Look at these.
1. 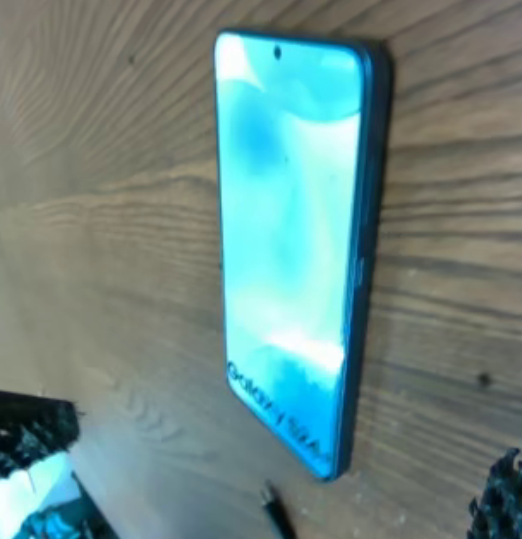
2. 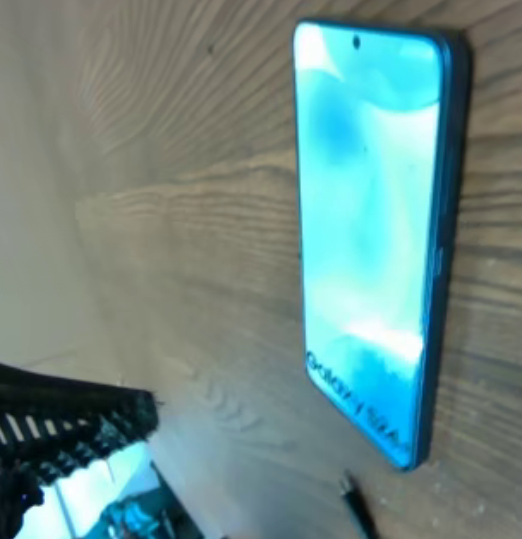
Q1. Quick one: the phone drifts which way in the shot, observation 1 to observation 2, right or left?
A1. right

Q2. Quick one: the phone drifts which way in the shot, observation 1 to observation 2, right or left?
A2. right

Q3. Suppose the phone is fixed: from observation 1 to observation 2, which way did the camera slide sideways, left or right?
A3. left

